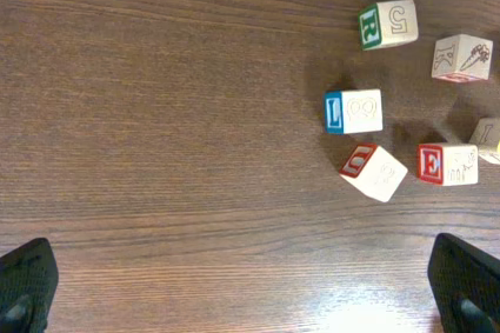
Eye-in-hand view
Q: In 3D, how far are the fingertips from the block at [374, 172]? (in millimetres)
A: 202 mm.
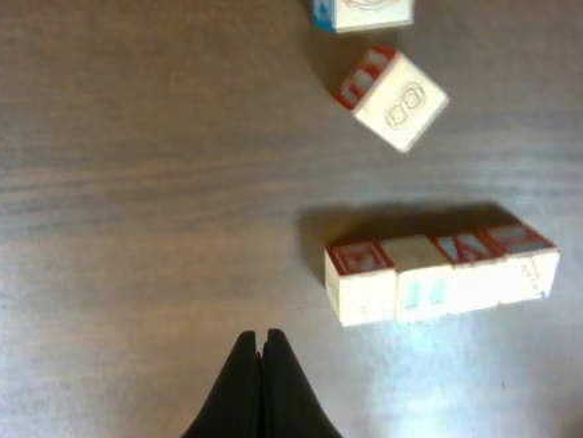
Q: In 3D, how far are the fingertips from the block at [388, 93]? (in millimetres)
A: 121 mm.
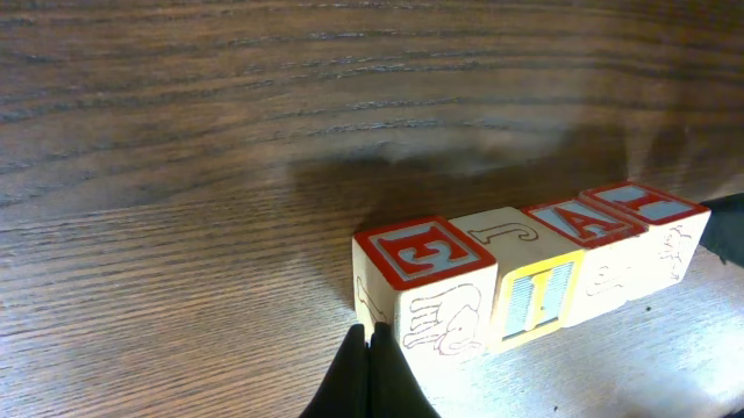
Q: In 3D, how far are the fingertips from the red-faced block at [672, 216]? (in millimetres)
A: 110 mm.
